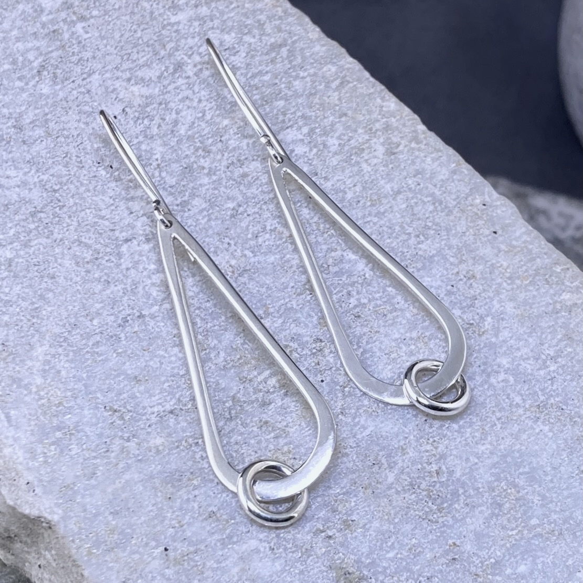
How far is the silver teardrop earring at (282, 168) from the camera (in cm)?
9.5
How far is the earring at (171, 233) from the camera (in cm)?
9.1
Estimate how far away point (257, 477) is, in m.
0.087
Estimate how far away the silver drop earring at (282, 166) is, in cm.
9.5
